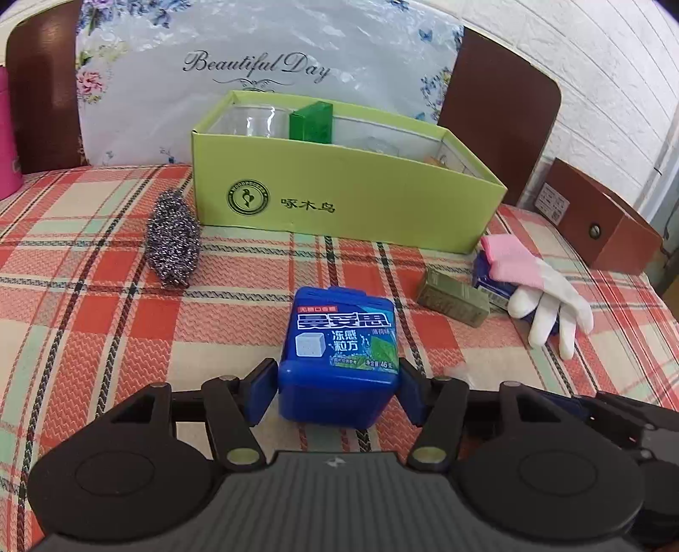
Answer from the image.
(1) Give an estimate of the distance between the dark green carton at <312, 121> and the steel scourer at <173, 244>. In millimeters, please.
Solution: 200 mm
(2) What depth does the camera see the blue mint box at <340, 352> at, in millimeters?
Solution: 132 mm
(3) How distant is the green box at <340, 199> from the small blue packet at <488, 280>, in millimeters?
Solution: 153 mm
(4) Hey, which is nearer the camera, the dark green carton at <312, 121> or the green box at <340, 199>?
Solution: the green box
(5) What's the camera depth reading for the steel scourer at <173, 244>, in millimeters?
Solution: 196 mm
